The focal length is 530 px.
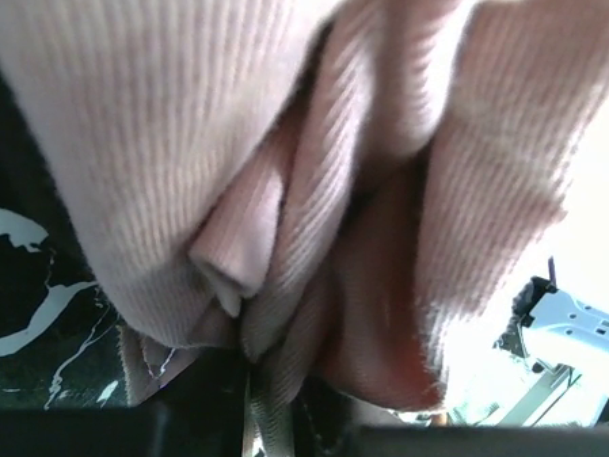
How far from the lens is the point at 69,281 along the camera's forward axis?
0.068m

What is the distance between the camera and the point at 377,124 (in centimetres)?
6.2

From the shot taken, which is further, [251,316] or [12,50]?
[251,316]

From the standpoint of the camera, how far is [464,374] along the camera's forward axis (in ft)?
0.251

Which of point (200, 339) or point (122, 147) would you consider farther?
point (200, 339)

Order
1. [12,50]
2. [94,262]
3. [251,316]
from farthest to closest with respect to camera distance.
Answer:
[251,316] → [94,262] → [12,50]

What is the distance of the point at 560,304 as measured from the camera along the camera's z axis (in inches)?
21.97

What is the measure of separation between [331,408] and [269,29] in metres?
0.056

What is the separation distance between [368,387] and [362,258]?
0.022 meters

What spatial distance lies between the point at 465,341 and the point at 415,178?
0.91 inches

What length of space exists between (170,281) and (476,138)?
40 mm

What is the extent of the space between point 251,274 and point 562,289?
0.586 meters

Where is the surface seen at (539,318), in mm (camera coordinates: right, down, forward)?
(243, 93, 553)

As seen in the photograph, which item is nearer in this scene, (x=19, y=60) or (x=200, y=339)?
(x=19, y=60)

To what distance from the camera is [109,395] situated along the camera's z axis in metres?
0.111

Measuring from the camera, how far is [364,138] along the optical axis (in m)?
0.064

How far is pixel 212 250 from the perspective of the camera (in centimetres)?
6.2

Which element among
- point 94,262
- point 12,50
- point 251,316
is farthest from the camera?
point 251,316

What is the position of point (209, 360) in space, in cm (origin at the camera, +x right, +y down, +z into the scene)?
(-1.6, 2.2, 8.6)

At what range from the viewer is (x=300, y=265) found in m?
0.071

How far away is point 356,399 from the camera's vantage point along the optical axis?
85 millimetres

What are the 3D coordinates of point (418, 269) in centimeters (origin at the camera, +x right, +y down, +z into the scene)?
(1.5, 0.5, 6.9)
